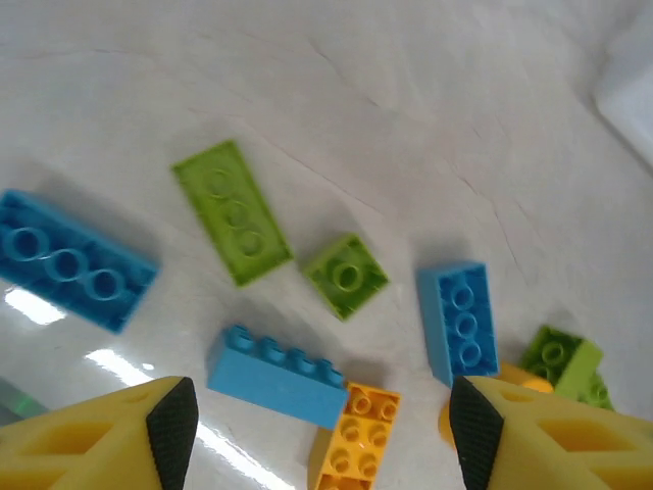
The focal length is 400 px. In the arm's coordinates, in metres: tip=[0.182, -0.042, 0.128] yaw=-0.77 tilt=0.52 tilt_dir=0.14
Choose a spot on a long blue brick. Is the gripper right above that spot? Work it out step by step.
Long blue brick: at (275, 373)
Spot straight below the gripper: (246, 306)
Error right in the picture ≈ 0.008 m
Error up in the picture ≈ -0.024 m
Picture right, in the arm's axes = (cos(yaw), sin(yaw)) = (cos(-0.77), sin(-0.77)) = (0.718, -0.696)
Picture up, in the arm's axes = (-sin(yaw), cos(yaw)) = (0.696, 0.718)
Move = error right × picture right + error up × picture up = 0.008 × (0.718, -0.696) + (-0.024) × (0.696, 0.718) = (-0.011, -0.023) m
Target = tip + move = (0.182, -0.042) + (-0.011, -0.023) = (0.171, -0.065) m
Length of the move = √((-0.011)² + (-0.023)²) = 0.025 m
Lined up (within 0.02 m)? 0.025 ≥ 0.02, so no
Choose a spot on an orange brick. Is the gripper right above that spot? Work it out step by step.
Orange brick: at (358, 435)
Spot straight below the gripper: (246, 306)
Error right in the picture ≈ 0.052 m
Error up in the picture ≈ -0.065 m
Picture right, in the arm's axes = (cos(yaw), sin(yaw)) = (cos(-0.77), sin(-0.77)) = (0.718, -0.696)
Picture up, in the arm's axes = (-sin(yaw), cos(yaw)) = (0.696, 0.718)
Move = error right × picture right + error up × picture up = 0.052 × (0.718, -0.696) + (-0.065) × (0.696, 0.718) = (-0.008, -0.083) m
Target = tip + move = (0.182, -0.042) + (-0.008, -0.083) = (0.174, -0.125) m
Length of the move = √((-0.008)² + (-0.083)²) = 0.083 m
Lined up (within 0.02 m)? 0.083 ≥ 0.02, so no
